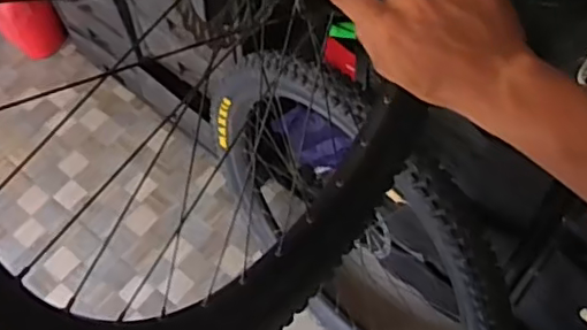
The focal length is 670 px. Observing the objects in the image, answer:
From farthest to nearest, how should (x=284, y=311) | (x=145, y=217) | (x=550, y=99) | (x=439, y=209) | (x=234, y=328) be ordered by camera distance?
(x=145, y=217) → (x=439, y=209) → (x=284, y=311) → (x=234, y=328) → (x=550, y=99)

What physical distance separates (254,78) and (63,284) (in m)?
0.72

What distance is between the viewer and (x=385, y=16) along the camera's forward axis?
1.445 ft

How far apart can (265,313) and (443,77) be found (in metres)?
0.32

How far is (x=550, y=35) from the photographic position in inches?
32.54

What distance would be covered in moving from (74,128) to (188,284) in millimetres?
561

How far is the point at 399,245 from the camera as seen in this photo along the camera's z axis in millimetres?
1356

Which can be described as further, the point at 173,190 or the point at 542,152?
the point at 173,190

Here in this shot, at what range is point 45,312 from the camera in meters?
0.41

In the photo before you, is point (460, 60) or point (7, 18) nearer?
point (460, 60)

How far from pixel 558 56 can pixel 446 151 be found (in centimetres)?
20.6

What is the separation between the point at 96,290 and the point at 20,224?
0.30 meters

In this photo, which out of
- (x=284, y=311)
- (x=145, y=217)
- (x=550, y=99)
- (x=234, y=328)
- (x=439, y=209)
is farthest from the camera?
(x=145, y=217)

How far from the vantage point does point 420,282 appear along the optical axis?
53.69 inches

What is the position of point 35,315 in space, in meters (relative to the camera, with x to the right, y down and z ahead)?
(-0.150, 0.088, 0.393)

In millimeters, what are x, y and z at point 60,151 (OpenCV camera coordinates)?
(-641, -39, 1843)

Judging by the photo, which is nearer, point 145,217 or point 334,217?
point 334,217

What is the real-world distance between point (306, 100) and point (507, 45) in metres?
0.61

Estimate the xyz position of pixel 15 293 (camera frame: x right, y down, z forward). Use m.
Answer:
(-0.155, 0.072, 0.376)

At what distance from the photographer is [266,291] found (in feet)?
2.17

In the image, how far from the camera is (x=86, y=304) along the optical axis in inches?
61.93

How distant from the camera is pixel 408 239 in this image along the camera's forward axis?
4.383 ft

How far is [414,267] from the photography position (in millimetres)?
1370
